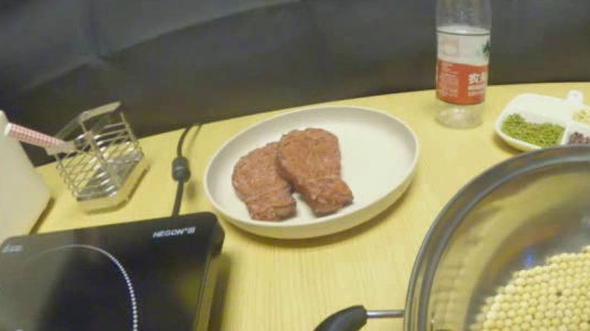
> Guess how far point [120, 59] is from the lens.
That's 47.8 cm.
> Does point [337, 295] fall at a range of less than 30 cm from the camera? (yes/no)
yes
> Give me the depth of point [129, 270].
It's roughly 20.9 cm from the lens.
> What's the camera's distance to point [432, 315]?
13.0 cm.
